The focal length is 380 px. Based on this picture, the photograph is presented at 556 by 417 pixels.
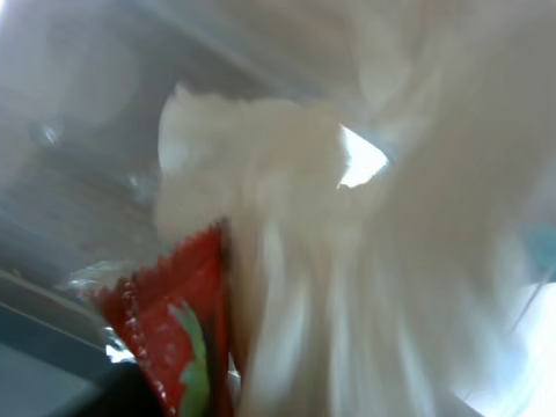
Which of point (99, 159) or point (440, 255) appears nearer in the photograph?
point (99, 159)

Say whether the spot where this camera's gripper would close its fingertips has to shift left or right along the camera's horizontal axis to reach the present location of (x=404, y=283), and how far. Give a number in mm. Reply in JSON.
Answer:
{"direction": "right", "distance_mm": 82}

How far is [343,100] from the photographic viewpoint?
0.699 ft

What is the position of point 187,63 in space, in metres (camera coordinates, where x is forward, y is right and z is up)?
(0.200, -0.049, 0.078)

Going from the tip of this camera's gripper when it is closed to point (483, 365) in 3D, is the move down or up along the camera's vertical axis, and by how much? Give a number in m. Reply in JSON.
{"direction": "down", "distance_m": 0.071}

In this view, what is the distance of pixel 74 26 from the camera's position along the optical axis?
0.191 m

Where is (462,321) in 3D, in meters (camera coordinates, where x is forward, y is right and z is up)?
(0.245, 0.120, -0.073)

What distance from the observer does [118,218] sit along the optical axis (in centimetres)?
20.7

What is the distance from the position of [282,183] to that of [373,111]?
7.0cm

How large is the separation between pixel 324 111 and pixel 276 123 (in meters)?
0.028

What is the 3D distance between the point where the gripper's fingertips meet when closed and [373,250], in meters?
0.150

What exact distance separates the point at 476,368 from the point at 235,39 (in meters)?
0.256

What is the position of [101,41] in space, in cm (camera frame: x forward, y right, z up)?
(19.3, -9.2, 8.7)

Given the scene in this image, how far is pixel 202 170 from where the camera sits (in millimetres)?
208

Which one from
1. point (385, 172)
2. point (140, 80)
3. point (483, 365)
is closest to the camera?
point (140, 80)

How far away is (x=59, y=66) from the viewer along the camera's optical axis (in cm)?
19.3

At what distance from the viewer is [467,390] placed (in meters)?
0.256

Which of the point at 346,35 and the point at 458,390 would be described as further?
the point at 458,390

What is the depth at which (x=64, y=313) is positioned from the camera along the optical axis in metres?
0.212

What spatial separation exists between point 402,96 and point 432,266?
107 millimetres

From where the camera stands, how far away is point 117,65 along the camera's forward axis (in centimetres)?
19.6

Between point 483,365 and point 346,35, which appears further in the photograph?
point 483,365

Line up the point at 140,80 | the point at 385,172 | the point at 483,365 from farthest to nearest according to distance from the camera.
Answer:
the point at 483,365 > the point at 385,172 > the point at 140,80

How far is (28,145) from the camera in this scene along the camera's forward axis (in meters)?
0.197

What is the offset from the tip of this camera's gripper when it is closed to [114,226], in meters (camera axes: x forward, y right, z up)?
(0.113, -0.089, 0.024)

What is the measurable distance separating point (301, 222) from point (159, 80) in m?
0.110

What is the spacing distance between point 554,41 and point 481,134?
0.231 ft
